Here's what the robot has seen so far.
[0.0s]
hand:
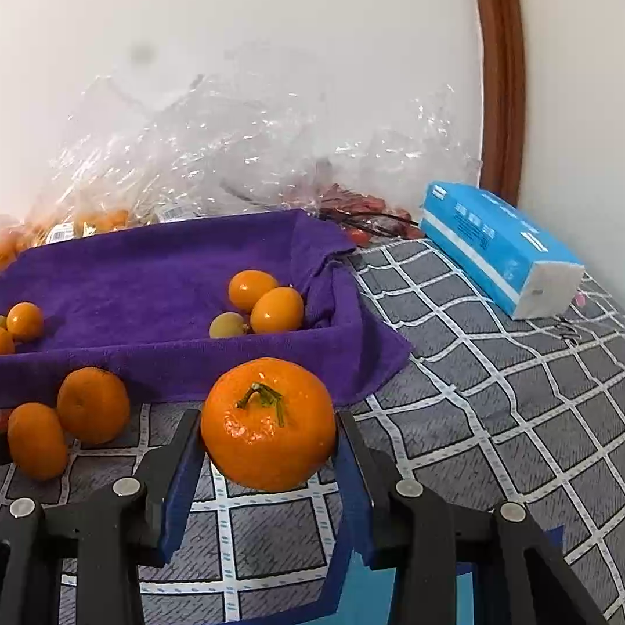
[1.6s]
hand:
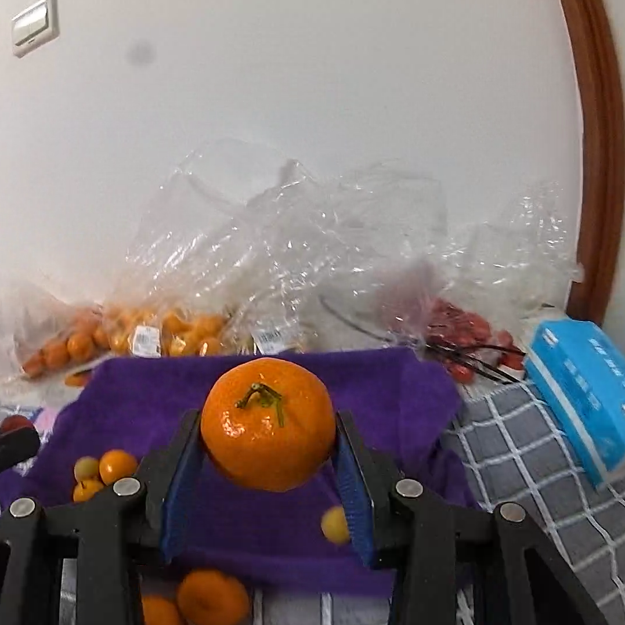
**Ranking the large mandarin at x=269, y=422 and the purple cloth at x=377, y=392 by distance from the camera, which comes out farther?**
purple cloth

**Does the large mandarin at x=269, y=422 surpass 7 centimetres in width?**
no

